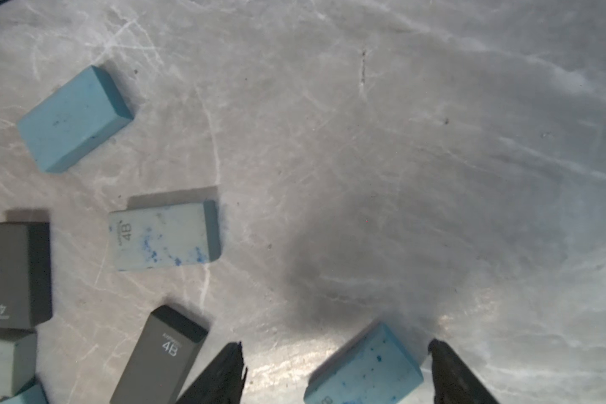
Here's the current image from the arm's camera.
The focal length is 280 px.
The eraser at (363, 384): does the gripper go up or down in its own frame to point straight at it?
It's down.
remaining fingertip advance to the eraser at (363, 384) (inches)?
0.2 in from the fingertips.
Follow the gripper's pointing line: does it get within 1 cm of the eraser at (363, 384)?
no
